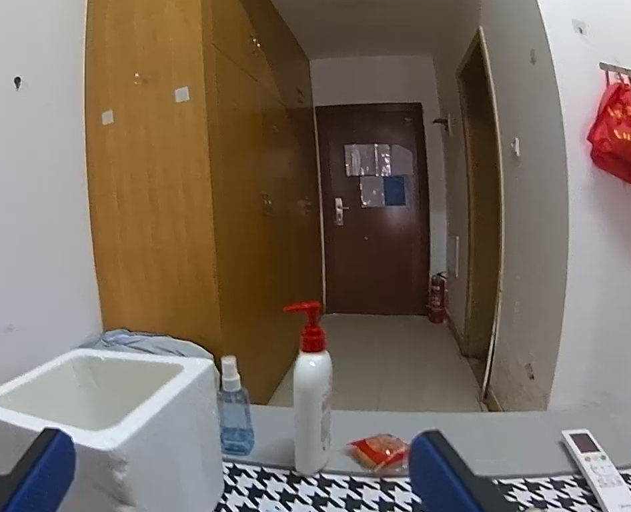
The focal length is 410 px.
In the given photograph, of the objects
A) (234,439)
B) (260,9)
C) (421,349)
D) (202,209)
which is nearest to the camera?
(234,439)

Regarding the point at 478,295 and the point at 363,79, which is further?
the point at 363,79

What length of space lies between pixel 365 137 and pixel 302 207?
117.1 cm

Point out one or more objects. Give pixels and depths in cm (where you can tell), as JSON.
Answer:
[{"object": "spray bottle", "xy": [235, 415], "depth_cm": 47.3}, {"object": "pump bottle", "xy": [312, 419], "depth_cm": 41.9}, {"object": "remote", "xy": [597, 472]}]

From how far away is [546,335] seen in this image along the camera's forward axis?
135.7 centimetres

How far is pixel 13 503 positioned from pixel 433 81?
13.743 feet

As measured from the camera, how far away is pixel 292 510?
365mm

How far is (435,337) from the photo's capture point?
10.586 ft

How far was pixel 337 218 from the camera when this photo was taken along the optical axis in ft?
12.967

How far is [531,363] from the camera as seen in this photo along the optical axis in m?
1.474

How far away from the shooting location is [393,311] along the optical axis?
12.957 feet

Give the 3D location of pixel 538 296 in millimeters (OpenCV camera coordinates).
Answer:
(910, 127, 1474)

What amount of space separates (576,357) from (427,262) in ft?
8.727

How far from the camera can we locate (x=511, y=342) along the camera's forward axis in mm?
1787

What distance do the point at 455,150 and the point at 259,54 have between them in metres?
1.719

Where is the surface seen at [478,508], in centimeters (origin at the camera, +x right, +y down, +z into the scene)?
(3.8, 5.2, 7.1)

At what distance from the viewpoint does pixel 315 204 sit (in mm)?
3761

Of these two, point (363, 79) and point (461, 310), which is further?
point (363, 79)
